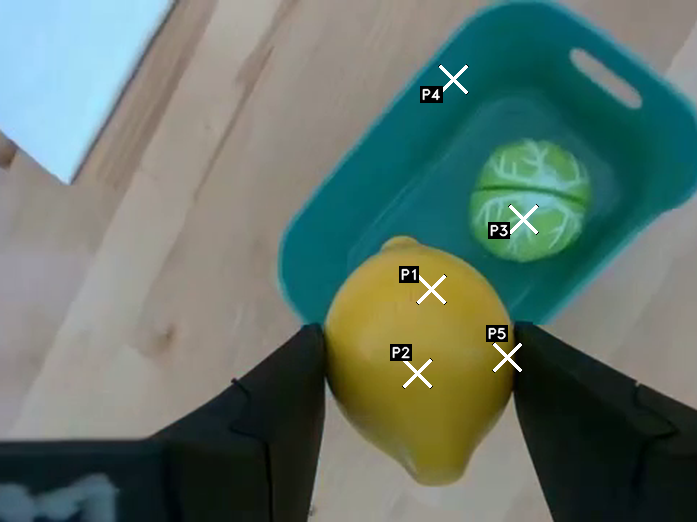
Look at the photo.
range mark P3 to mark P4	68 millimeters
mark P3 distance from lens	182 millimeters
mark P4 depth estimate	198 millimeters
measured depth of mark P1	96 millimeters
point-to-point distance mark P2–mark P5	20 millimeters
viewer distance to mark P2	89 millimeters
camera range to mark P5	94 millimeters
